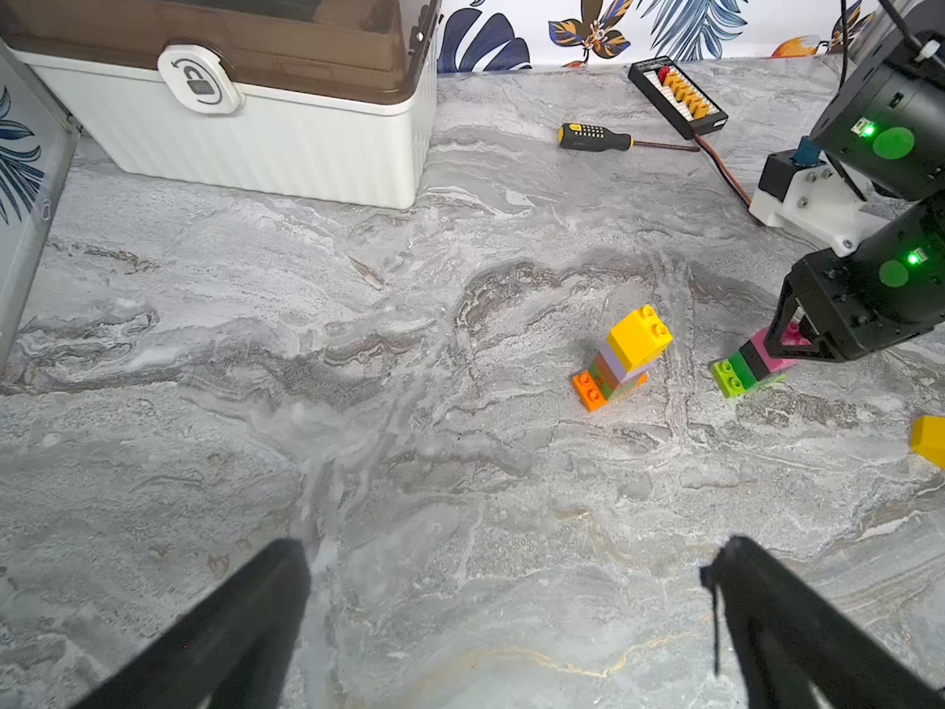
lateral move to align with the yellow top brick seen at x=639, y=337 - 9.3 cm to the right
the yellow top brick seen at x=639, y=337 forward separation from the fingertips along the gripper's axis - 22.2 cm
